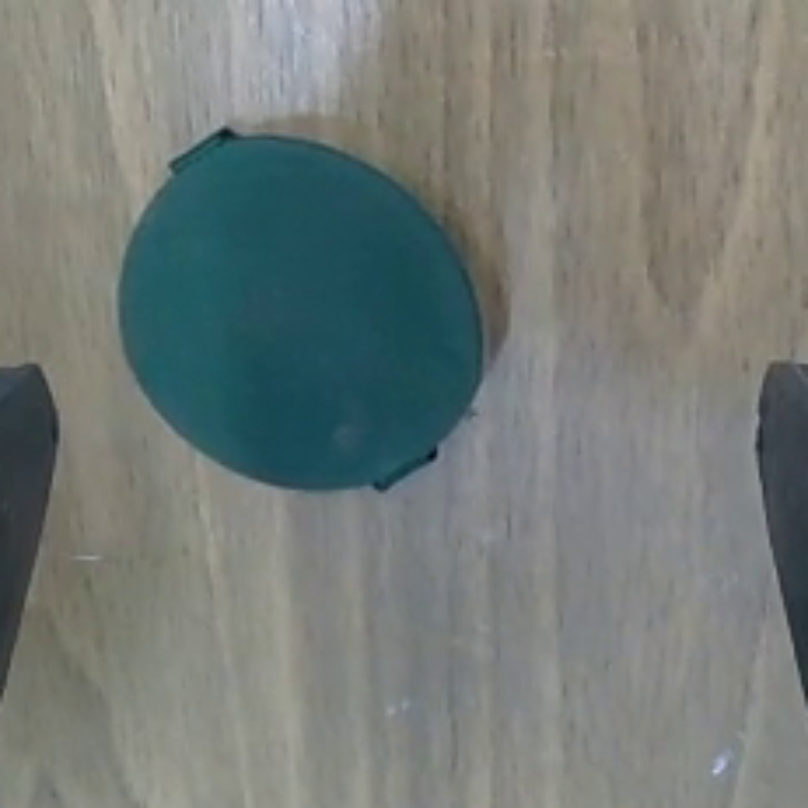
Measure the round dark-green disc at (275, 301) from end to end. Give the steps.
Actual size ≈ 5.2 cm
Opposite edges: (143, 213), (458, 423)
Size in pixels = √((458 − 143)² + (423 − 213)²) = 379 px
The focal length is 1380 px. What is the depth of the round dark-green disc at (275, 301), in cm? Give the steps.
Depth = focal length × actual size ÷ size in pixels = 1380 × 5.2 ÷ 379 = 18.9 cm
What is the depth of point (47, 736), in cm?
22.4
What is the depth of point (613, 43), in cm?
17.6
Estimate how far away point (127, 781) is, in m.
0.224
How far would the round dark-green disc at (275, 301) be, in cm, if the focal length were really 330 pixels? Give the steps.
Depth = focal length × actual size ÷ size in pixels = 330 × 5.2 ÷ 379 = 4.5 cm
